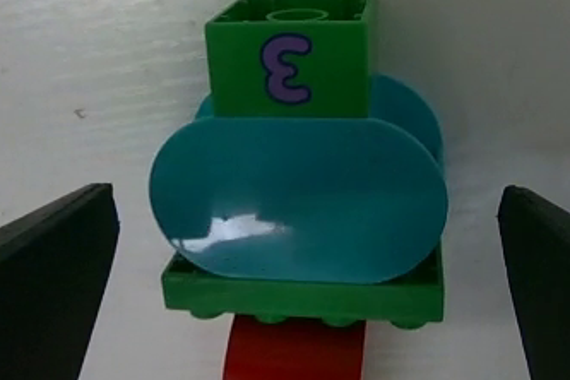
To check whether a tray fits between them, you run a ruler from the small dark green plastic brick at [406, 302] toward the red lego at [291, 379]. Which way in the picture does it point, left or right?
Answer:
Left.
Moving the red lego at [291, 379] only sideways to close the gap with the small dark green plastic brick at [406, 302], does it go right or left?
Answer:
Right.
If pixel rows were numbered from the bottom of the photo upward, which of the small dark green plastic brick at [406, 302] or the red lego at [291, 379] would sit on a lower-numbered row?
Answer:
The red lego.
